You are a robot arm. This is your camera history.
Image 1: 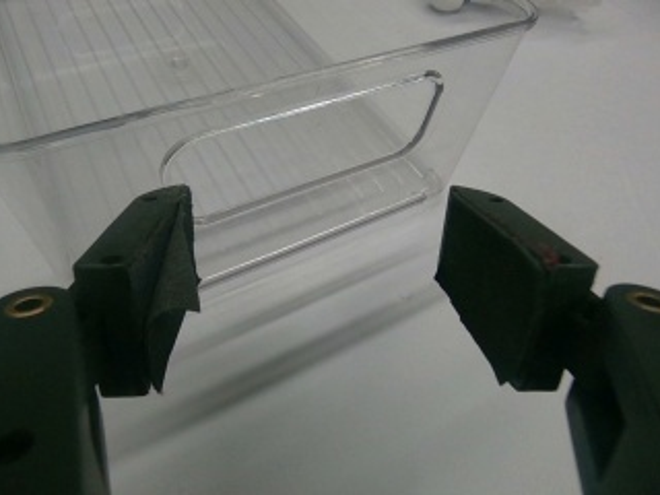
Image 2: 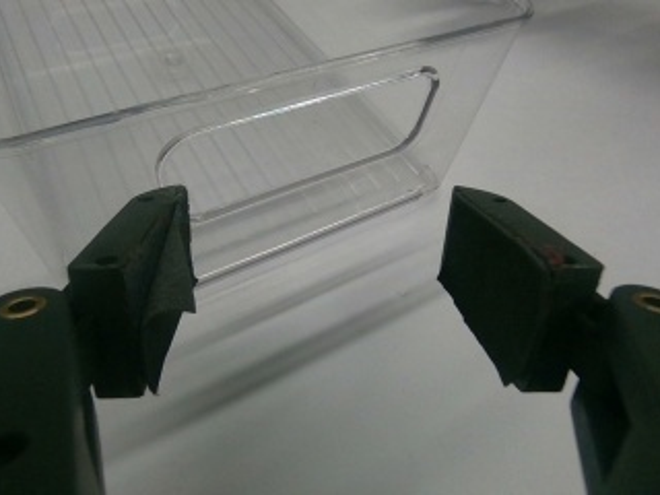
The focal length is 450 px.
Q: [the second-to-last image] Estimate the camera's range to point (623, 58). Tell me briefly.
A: About 29.6 cm from the camera.
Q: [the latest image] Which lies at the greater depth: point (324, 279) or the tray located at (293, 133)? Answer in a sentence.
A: The tray located at (293, 133) is further away.
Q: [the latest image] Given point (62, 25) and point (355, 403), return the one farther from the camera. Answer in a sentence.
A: It's point (62, 25).
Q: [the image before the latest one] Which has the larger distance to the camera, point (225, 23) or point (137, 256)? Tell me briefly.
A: Point (225, 23).
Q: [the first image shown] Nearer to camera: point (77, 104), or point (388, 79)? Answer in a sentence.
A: Point (388, 79) is the nearer one.
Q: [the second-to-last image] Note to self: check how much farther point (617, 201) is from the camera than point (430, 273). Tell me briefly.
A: Something like 3.9 cm.
